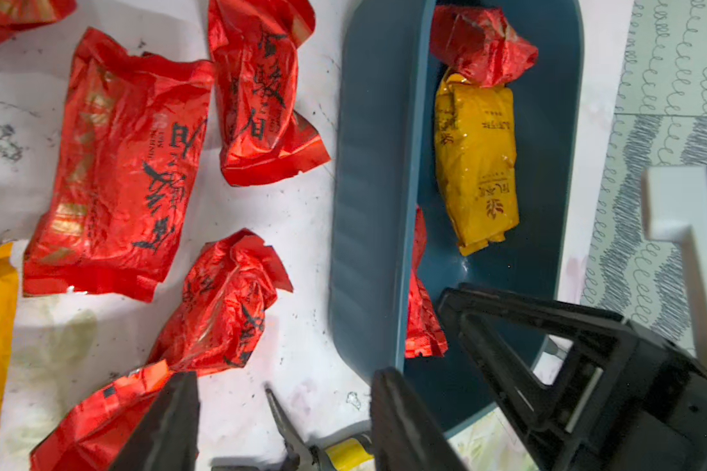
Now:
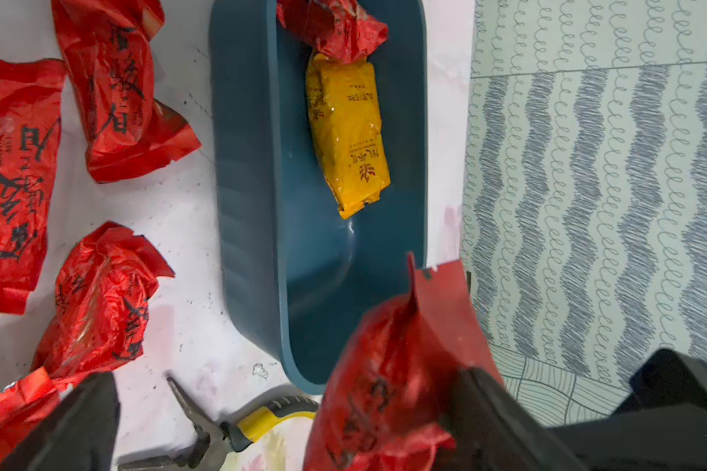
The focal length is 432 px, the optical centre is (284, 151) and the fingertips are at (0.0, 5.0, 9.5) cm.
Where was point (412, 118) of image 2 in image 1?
[554, 154]
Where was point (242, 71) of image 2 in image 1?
[382, 87]
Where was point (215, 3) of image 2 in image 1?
[354, 14]
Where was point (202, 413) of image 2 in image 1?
[294, 431]
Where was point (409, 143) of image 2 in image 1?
[546, 182]
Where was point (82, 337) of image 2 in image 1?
[203, 338]
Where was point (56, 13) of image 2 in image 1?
[211, 15]
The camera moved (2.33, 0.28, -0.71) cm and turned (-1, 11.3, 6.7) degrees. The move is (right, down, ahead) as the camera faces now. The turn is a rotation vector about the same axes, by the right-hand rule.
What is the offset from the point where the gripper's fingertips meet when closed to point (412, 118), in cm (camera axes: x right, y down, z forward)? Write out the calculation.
Same point in image 1: (554, 154)
Lens distortion: small
With the camera's turn undone = (554, 154) rotated by (1, -11.3, -6.7) degrees = (446, 123)
Parallax in x = 446 - 412 = 34 px
Pixels from centre = 446 - 284 = 162 px
Depth = (focal length * move right - pixels from centre * move ahead) / parallax = (432 * 2.33 - 162 * (-0.71)) / 34 = (1006.56 - (-115.02)) / 34 = 1121.58 / 34 = 33.0 cm
Right of the camera = (x - centre x) * depth / focal length = (412 - 284) * 33.0 / 432 = 9.8 cm
Down from the camera = (y - centre y) * depth / focal length = (118 - 151) * 33.0 / 432 = -2.5 cm
Offset = (right, down, depth) - fingertips = (9.8, -2.5, 33.0) - (0.0, 5.0, 9.5) = (9.8, -7.5, 23.5) cm
Would closing now pinch that exact spot? no
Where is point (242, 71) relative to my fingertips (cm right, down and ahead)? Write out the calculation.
Same point in image 1: (382, 87)
Lens distortion: small
With the camera's turn undone = (382, 87) rotated by (1, -11.3, -6.7) degrees = (287, 75)
Parallax in x = 287 - 242 = 45 px
Pixels from centre = 287 - 284 = 3 px
Depth = (focal length * move right - pixels from centre * move ahead) / parallax = (432 * 2.33 - 3 * (-0.71)) / 45 = (1006.56 - (-2.13)) / 45 = 1008.69 / 45 = 22.4 cm
Right of the camera: about -2.2 cm
Down from the camera: about -3.9 cm
Offset = (right, down, depth) - fingertips = (-2.2, -3.9, 22.4) - (0.0, 5.0, 9.5) = (-2.2, -8.9, 12.9) cm
Would closing now pinch that exact spot? no
